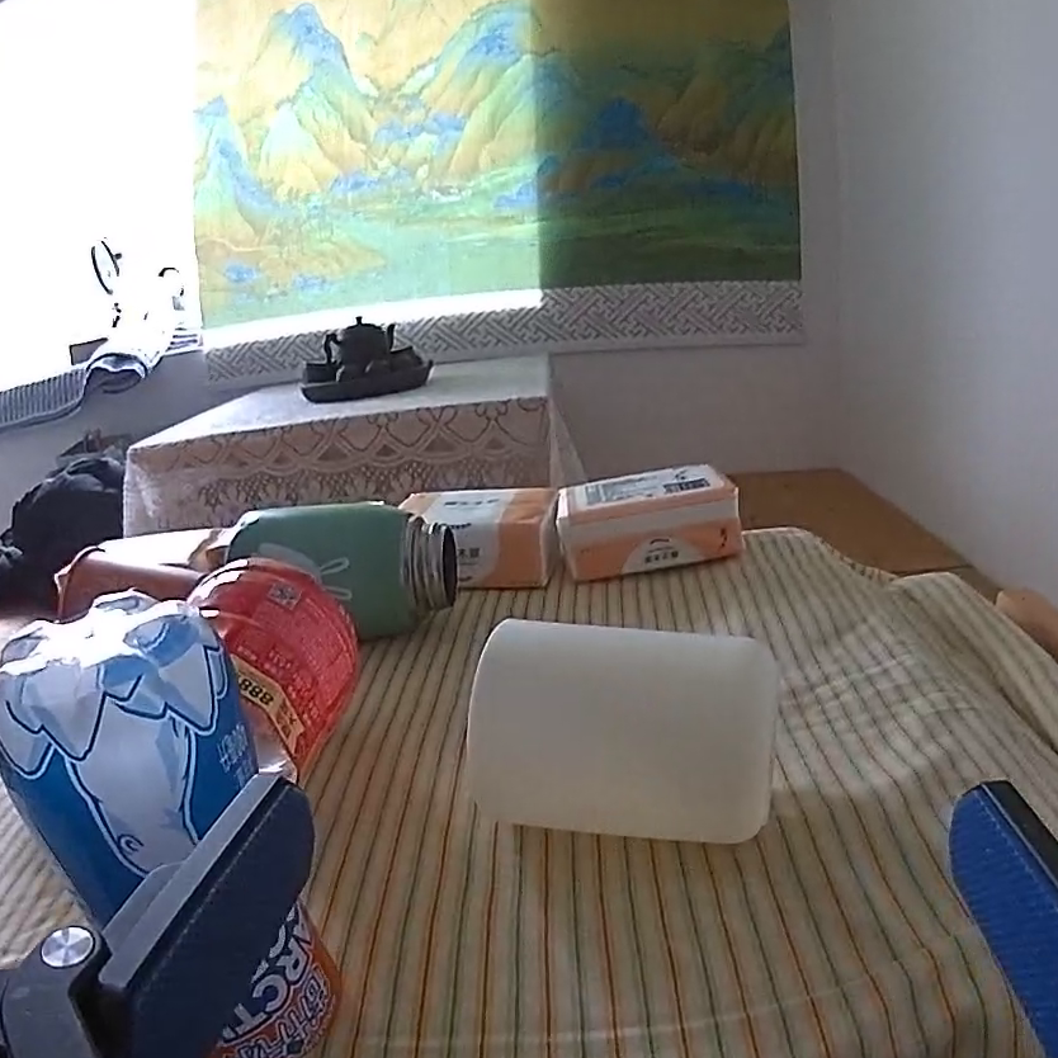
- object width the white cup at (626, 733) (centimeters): 9.8
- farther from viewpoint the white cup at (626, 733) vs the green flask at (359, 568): green flask
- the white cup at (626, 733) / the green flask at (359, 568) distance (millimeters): 217
